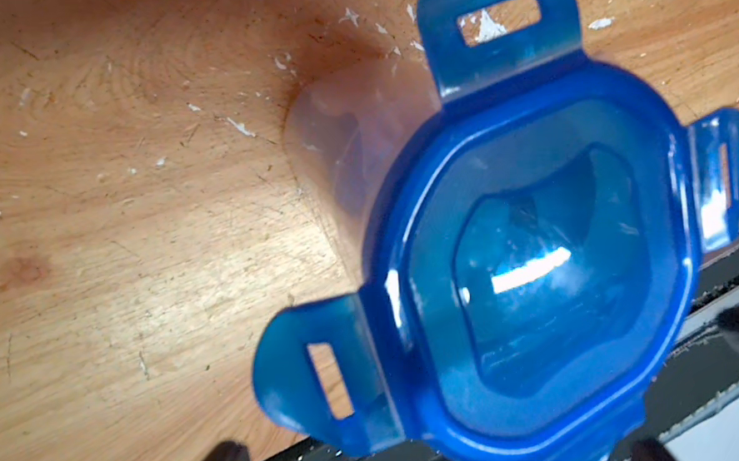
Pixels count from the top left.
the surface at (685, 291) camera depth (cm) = 13
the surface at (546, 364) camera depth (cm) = 12
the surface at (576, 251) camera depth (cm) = 12
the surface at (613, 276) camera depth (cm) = 12
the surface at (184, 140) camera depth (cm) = 23
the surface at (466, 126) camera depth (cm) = 10
